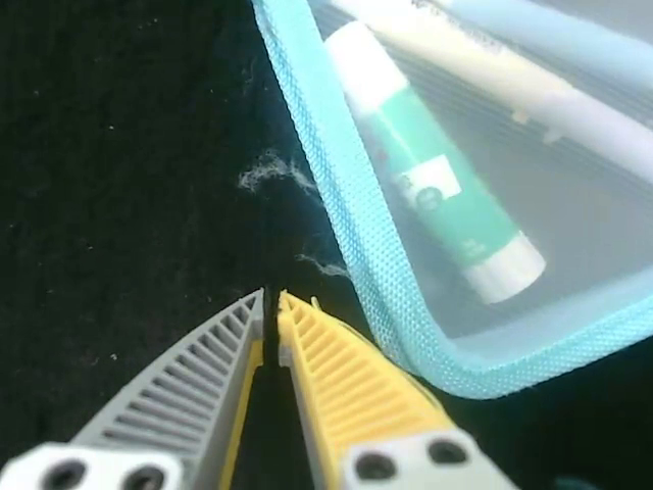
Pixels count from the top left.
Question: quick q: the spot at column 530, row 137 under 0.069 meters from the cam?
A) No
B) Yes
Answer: A

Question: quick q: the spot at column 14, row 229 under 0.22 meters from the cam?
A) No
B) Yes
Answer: B

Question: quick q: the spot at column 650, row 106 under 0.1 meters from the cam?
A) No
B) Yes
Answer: A

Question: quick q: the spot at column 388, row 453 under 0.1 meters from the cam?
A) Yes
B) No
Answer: A

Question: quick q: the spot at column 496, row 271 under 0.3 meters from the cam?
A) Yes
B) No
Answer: A

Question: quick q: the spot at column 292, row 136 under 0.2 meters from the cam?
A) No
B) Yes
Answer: B

